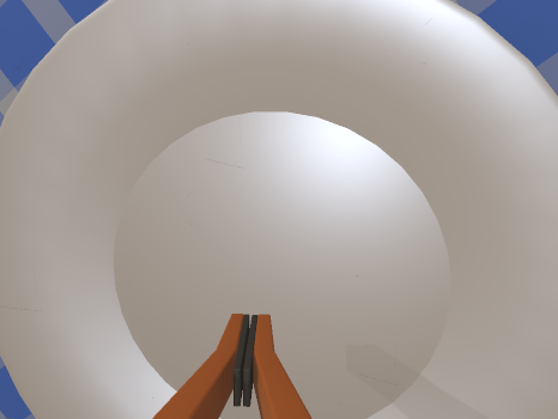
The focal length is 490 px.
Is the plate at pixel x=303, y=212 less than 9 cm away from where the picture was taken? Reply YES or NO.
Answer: NO
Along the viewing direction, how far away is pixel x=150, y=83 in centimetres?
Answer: 18.9 cm
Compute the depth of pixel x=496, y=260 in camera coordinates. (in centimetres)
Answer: 18.5 cm
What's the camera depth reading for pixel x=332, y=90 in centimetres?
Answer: 18.2 cm
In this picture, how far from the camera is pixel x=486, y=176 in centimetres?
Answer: 17.6 cm
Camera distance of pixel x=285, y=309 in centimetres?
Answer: 21.1 cm
